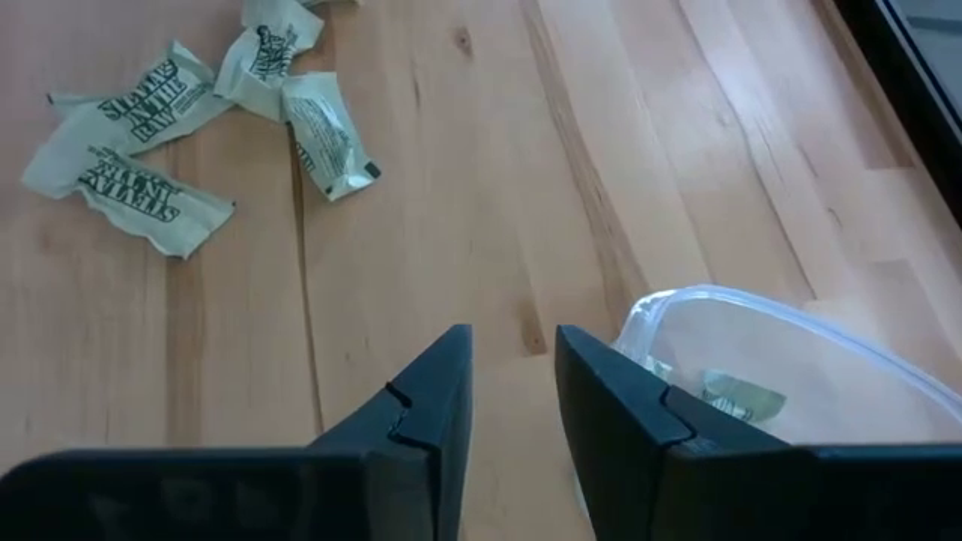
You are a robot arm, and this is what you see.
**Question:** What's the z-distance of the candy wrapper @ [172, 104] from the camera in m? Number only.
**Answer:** 0.178

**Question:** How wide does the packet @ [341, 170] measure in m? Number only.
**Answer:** 0.024

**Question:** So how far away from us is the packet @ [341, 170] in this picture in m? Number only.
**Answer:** 0.187

